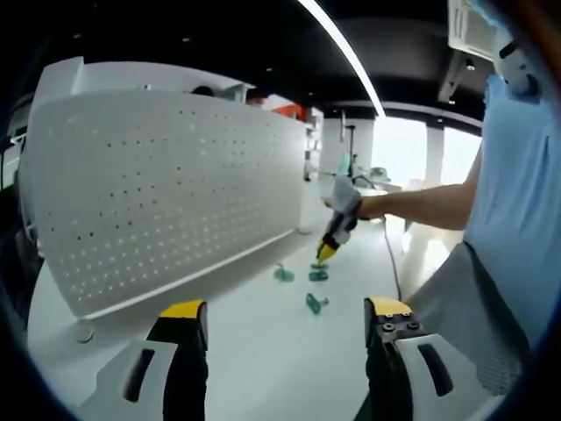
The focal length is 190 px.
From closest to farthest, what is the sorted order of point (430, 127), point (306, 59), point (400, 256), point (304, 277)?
point (304, 277), point (400, 256), point (306, 59), point (430, 127)

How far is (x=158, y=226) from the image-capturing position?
0.275 meters

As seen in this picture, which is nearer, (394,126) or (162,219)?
(162,219)

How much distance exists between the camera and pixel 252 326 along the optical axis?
25.6 centimetres

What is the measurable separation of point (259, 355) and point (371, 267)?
34.9 centimetres

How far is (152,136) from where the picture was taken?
0.229 m

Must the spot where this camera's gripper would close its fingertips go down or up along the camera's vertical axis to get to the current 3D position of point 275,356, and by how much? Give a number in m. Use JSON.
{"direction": "down", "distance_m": 0.147}

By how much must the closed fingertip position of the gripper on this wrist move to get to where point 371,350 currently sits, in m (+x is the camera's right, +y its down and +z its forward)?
(0.048, 0.020, -0.056)

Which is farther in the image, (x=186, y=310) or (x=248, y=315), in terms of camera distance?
(x=248, y=315)

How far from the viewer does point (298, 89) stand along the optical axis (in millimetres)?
3481

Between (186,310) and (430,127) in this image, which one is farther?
(430,127)

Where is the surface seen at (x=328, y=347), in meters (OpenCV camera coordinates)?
(0.065, 0.196, 0.217)

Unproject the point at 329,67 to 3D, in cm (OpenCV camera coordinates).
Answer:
(84.3, -271.8, 259.9)

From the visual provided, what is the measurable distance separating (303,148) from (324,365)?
59.0 centimetres

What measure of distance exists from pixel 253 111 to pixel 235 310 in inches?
16.58

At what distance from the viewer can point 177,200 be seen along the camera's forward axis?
298 millimetres

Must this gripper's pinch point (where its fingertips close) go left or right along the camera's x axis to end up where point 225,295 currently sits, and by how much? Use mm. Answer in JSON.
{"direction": "left", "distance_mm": 109}

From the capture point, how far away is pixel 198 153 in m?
0.311

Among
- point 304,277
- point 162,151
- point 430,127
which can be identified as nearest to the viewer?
point 162,151

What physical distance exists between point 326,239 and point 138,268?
1.317ft

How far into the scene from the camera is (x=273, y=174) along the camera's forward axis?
1.638ft

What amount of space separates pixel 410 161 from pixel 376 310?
5.104 m

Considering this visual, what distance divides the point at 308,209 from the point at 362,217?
0.546m

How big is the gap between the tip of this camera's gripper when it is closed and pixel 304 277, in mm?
289

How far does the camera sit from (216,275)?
377 millimetres

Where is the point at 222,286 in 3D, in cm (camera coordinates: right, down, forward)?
(-12.6, 14.7, 34.6)

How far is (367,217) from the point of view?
0.395 meters
